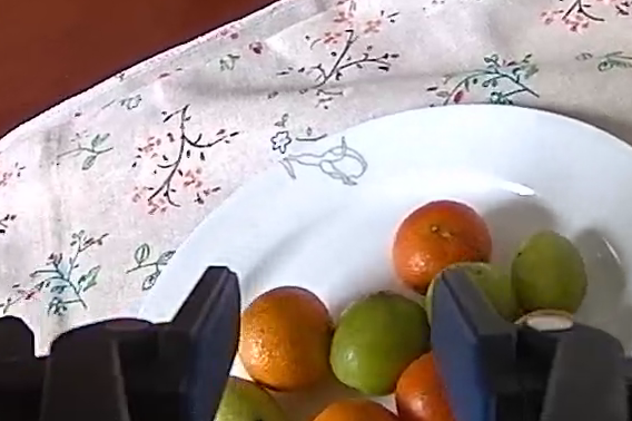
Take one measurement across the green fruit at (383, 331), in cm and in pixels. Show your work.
True size ≈ 3.3 cm
Edge pixels: (341, 382), (411, 299)
Apparent size = √((411 − 341)² + (382 − 299)²) = 109 px
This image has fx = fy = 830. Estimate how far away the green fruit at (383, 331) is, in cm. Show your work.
Depth = focal length × true size ÷ apparent size = 830 × 3.3 ÷ 109 = 25.1 cm
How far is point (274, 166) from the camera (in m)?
0.327
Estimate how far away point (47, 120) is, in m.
0.422
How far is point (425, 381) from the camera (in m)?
0.222
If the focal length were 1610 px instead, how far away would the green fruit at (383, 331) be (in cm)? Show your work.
Depth = focal length × true size ÷ apparent size = 1610 × 3.3 ÷ 109 = 48.7 cm
